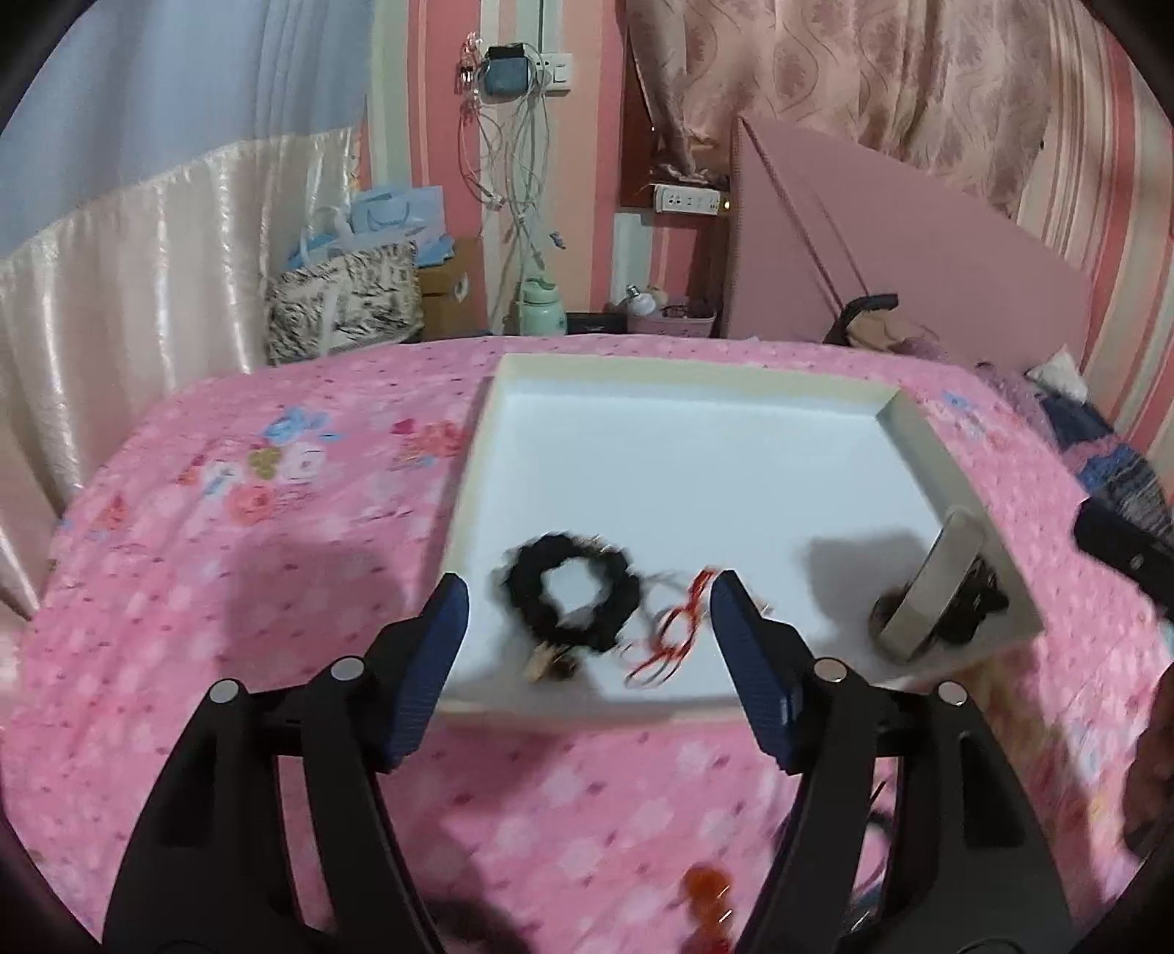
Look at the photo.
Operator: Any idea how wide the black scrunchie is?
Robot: 5.9 centimeters
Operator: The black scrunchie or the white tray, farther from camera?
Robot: The white tray
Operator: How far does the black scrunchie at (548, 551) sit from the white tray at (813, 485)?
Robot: 17.9 centimeters
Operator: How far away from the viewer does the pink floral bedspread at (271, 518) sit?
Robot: 22.3 centimeters
